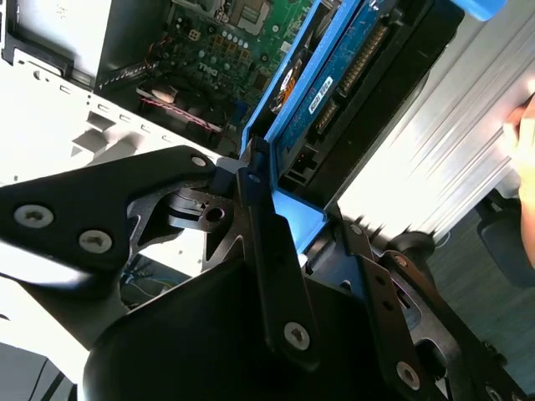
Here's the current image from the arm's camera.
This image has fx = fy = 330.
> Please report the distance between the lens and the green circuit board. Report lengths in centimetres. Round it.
43 centimetres.
